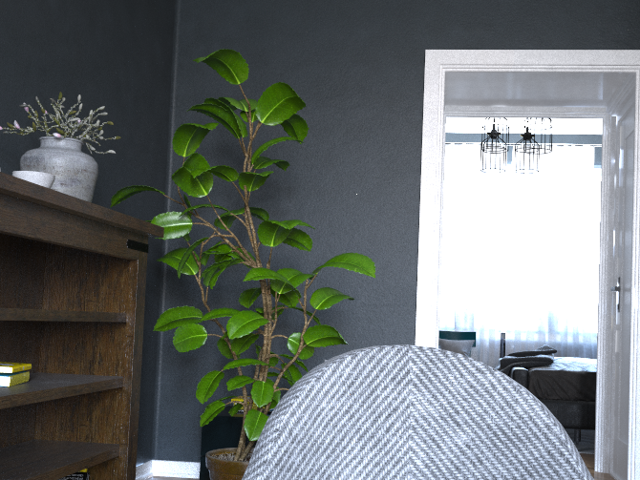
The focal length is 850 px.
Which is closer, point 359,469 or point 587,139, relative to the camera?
point 359,469

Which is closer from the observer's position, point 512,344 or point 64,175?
point 64,175

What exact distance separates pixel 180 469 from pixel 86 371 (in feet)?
4.89

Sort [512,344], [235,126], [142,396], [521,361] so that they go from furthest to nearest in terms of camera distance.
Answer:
1. [512,344]
2. [521,361]
3. [142,396]
4. [235,126]

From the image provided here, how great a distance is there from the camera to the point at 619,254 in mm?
4970

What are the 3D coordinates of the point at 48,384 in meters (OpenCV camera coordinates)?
(-0.85, 0.45, 2.66)

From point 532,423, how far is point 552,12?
3.60 metres

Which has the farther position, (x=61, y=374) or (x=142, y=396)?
(x=142, y=396)

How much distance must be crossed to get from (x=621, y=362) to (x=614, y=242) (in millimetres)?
727

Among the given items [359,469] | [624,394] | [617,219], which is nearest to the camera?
[359,469]

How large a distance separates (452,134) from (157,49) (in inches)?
209

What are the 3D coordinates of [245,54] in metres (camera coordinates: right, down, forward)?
(-0.40, -0.99, 4.62)

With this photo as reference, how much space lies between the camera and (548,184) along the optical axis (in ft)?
28.8

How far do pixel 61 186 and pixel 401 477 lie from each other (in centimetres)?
184

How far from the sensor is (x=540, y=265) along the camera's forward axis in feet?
28.5

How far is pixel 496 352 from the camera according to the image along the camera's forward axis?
8671 mm

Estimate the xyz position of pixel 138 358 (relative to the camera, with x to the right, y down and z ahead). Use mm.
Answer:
(-658, 430, 3085)

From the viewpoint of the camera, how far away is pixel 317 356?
4396mm

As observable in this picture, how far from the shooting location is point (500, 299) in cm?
874

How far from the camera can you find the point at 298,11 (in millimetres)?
4601

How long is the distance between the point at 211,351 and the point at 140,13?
174 cm

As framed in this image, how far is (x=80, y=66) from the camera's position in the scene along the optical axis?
356 centimetres

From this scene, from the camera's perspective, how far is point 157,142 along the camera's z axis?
4.45 metres
